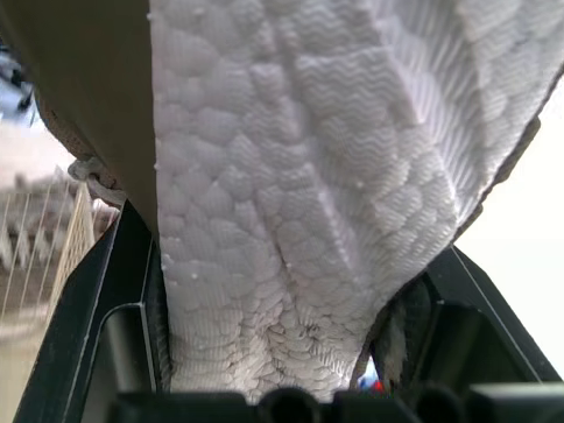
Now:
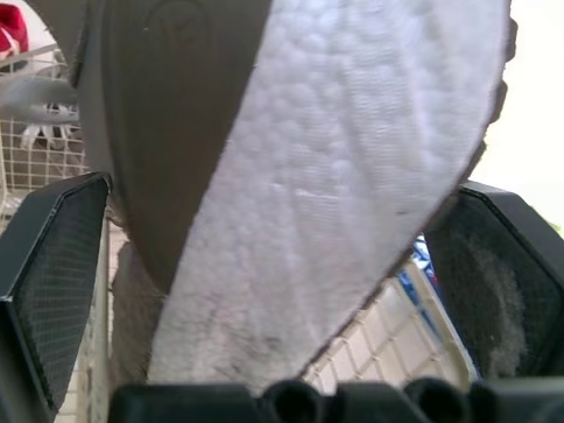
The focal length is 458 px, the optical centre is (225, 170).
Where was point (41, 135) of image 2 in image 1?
[1, 263]
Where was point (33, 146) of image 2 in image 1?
out of view
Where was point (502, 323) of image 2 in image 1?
on the gripper
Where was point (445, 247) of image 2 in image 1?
on the gripper
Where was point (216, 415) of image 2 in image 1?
on the gripper
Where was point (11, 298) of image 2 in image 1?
on the gripper
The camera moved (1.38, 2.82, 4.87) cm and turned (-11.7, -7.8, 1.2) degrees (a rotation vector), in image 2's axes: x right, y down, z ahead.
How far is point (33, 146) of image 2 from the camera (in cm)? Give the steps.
Same point in image 1: out of view, so can't triangulate
Depth ≈ 34.3 cm
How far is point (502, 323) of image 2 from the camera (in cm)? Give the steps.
Same point in image 1: it moves with the camera, so can't triangulate
Depth ≈ 7.1 cm
